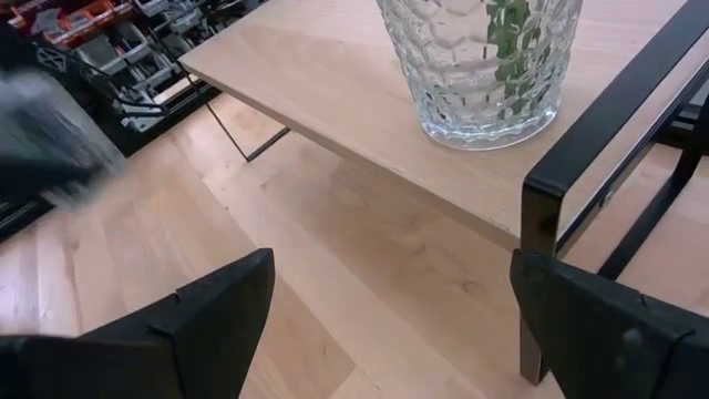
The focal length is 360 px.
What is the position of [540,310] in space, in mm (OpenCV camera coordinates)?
(47, 28, 92)

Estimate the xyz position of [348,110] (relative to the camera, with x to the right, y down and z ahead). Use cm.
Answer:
(-0.5, -5.2, 20.4)

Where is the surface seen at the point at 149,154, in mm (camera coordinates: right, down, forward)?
(-345, -78, 593)

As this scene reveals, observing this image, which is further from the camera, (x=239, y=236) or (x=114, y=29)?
(x=114, y=29)

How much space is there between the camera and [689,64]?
0.144 meters

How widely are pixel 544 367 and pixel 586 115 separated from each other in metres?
0.161

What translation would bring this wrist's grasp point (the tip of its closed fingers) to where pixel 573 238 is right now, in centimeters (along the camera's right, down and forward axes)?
(6.2, -0.6, 1.0)

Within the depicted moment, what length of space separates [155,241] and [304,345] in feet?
0.854

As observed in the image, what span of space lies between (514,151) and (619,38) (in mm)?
86

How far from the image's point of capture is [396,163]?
0.530 feet

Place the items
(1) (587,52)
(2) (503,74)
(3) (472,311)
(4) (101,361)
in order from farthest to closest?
1. (3) (472,311)
2. (1) (587,52)
3. (2) (503,74)
4. (4) (101,361)

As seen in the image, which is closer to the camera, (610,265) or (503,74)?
(503,74)

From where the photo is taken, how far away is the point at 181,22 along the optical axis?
1.941 m

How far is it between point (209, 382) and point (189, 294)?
18 mm

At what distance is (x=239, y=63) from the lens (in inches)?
12.11

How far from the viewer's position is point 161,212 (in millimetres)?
467

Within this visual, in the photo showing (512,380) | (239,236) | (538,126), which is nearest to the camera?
(538,126)

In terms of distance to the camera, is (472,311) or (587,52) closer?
(587,52)

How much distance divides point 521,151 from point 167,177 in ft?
1.669

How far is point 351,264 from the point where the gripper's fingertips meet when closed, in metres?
0.212

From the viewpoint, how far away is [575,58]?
0.168 metres

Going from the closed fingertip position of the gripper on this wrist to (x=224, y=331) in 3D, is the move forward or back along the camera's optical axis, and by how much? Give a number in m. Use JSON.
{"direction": "back", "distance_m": 0.033}

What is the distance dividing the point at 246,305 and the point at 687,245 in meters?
0.292

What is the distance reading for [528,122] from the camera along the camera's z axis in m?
0.141

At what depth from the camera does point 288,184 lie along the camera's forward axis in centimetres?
42.0

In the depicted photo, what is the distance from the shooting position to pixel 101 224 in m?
0.498

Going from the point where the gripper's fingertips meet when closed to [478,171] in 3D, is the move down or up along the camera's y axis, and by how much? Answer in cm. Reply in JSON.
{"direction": "up", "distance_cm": 3.1}
